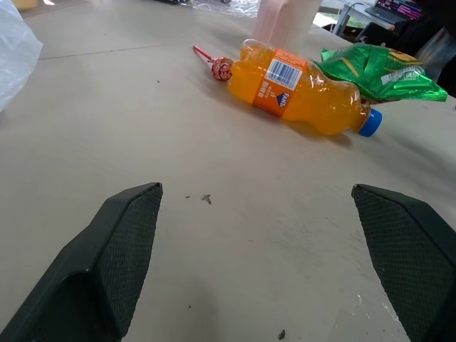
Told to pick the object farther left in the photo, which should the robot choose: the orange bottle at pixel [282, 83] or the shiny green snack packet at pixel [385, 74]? The orange bottle
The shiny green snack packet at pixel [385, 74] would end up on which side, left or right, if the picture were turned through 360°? Right
